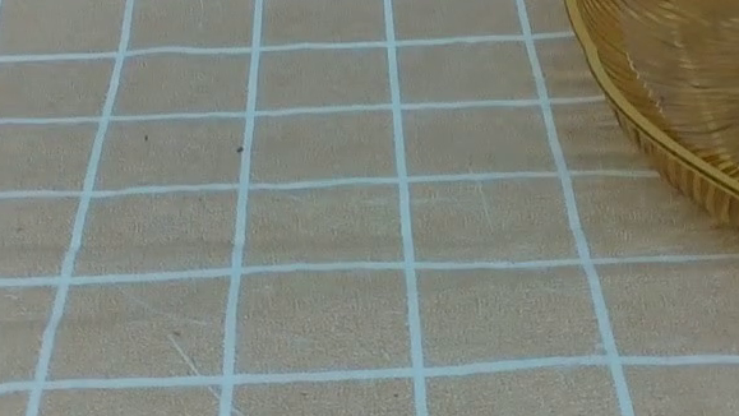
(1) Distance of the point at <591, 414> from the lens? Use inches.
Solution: 10.8 in
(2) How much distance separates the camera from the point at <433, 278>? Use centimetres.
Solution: 31.3 cm
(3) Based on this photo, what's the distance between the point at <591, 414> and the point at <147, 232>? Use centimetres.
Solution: 13.7 cm
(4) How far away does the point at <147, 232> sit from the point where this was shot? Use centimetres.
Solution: 33.2 cm
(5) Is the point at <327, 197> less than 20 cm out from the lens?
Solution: Nope
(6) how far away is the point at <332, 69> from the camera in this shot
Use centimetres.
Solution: 39.5 cm
